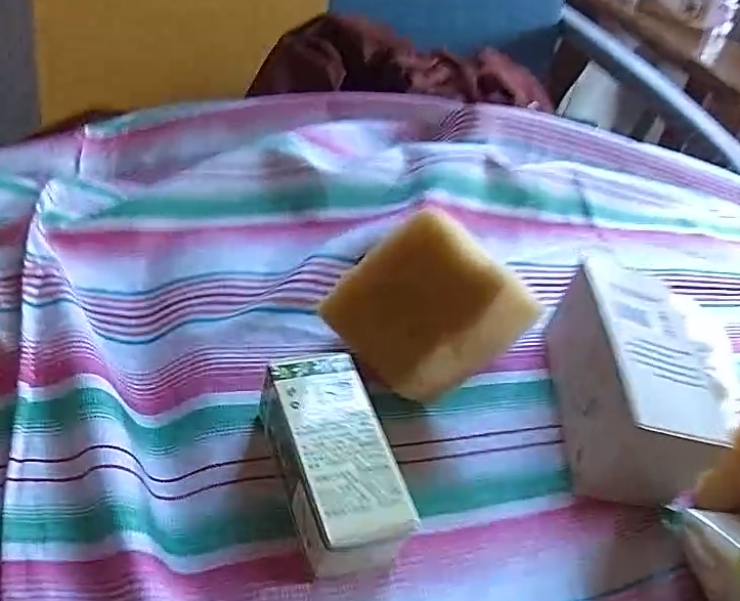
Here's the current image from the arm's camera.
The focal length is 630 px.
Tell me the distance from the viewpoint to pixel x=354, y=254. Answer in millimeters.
That's 310 millimeters.
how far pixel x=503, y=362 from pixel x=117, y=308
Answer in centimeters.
It's about 17.9 centimeters.
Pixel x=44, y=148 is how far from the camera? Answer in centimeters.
Its depth is about 38.6 centimeters.
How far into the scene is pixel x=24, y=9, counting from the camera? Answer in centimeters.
Approximately 65.8 centimeters.
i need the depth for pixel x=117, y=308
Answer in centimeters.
27.1 centimeters, roughly.
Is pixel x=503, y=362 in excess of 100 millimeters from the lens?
yes
